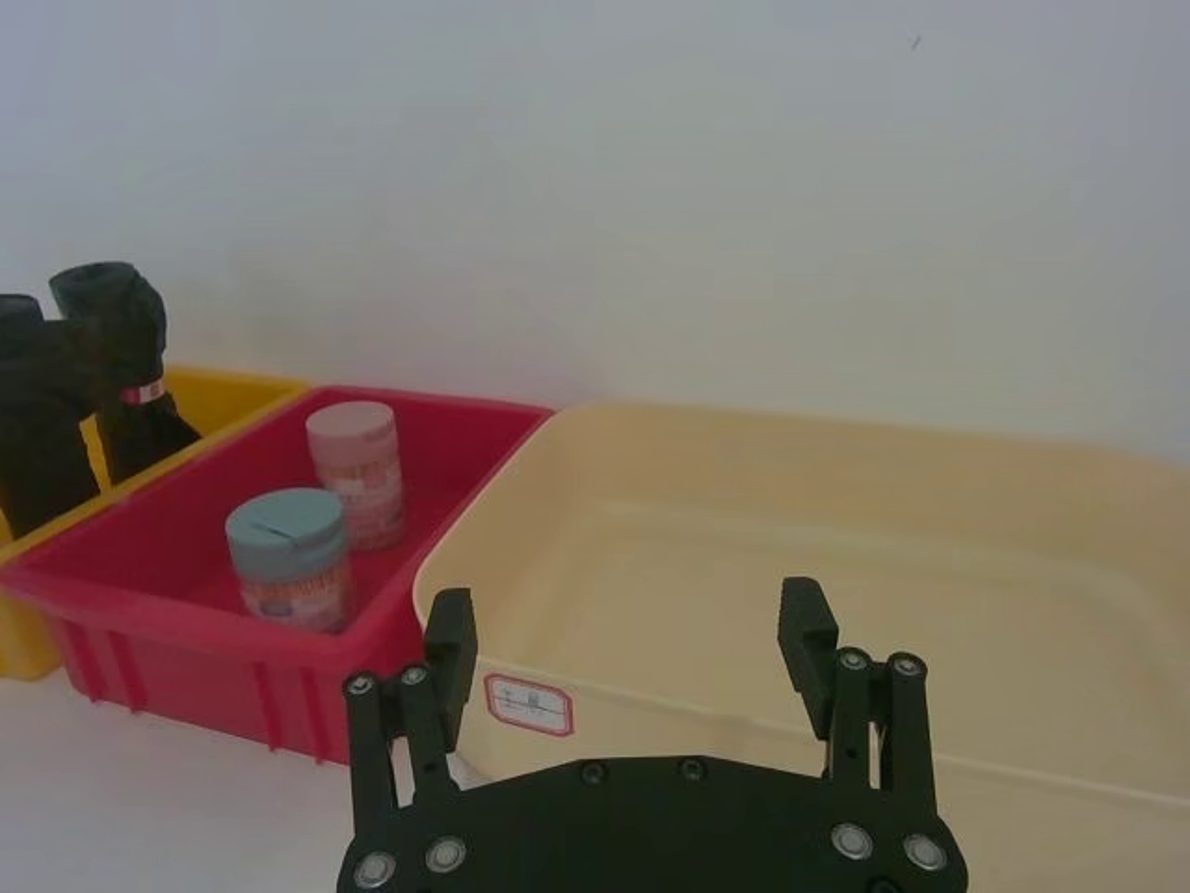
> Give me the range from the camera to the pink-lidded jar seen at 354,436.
404 millimetres
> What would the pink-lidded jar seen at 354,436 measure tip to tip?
87 millimetres
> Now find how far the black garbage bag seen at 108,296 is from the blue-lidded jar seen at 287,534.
208 millimetres
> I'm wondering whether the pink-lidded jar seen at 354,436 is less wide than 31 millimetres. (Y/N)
N
